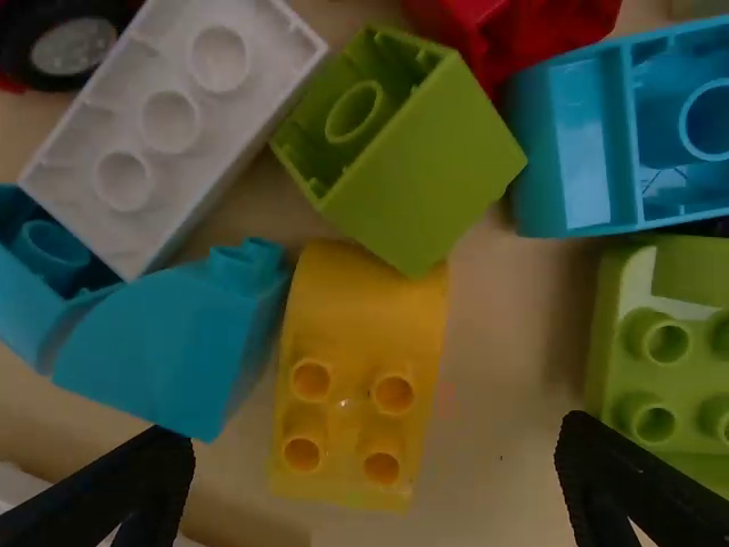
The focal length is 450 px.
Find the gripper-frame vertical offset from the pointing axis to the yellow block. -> Up: 18 mm
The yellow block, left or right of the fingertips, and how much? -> Left: 4 mm
